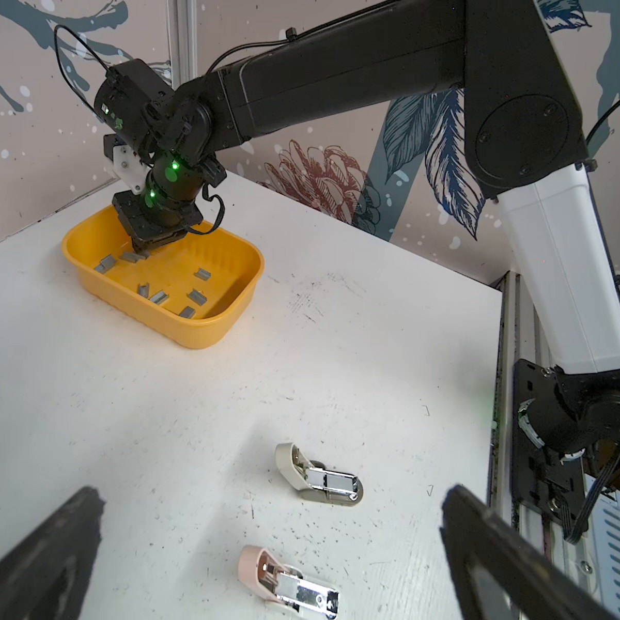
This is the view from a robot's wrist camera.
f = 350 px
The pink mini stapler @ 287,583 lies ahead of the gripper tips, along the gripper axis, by 96 mm.
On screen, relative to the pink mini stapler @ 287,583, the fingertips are higher.
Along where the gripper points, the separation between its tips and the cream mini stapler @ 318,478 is 168 mm.
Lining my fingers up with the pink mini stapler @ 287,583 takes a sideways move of 16 mm right.
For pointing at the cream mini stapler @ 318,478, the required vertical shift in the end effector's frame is down.
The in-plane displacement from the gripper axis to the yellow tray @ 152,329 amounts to 147 mm left and 144 mm down.
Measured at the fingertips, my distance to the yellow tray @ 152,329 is 389 mm.
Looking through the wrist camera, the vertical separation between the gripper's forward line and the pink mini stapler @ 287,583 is 229 mm down.
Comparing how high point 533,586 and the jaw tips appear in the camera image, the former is lower.
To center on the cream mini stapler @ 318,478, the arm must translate right.
